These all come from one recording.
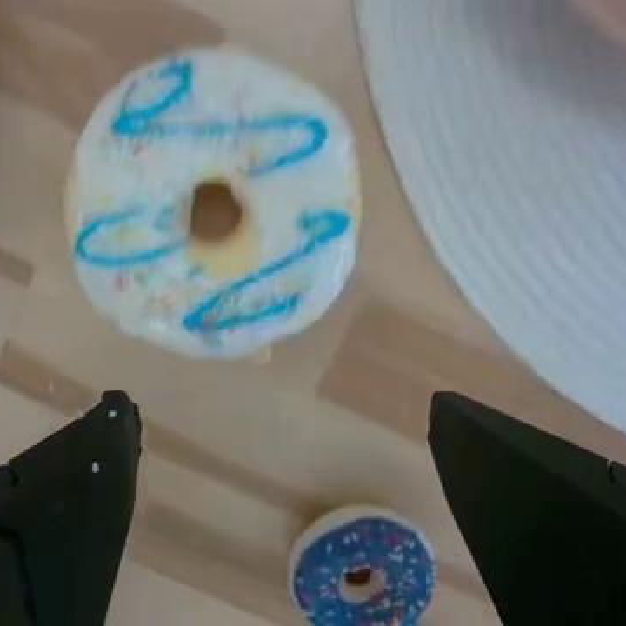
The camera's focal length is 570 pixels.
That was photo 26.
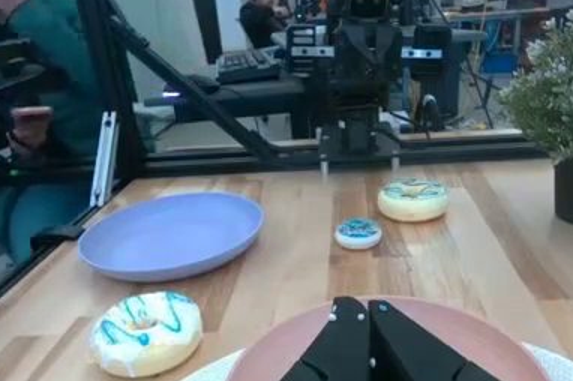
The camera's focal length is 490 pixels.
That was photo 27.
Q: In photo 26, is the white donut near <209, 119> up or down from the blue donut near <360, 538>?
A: up
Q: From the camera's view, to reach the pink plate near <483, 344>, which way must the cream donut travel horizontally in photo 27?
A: right
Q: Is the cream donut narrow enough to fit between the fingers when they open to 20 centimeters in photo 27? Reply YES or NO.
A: YES
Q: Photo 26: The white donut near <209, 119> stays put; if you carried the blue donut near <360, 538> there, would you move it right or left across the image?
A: left
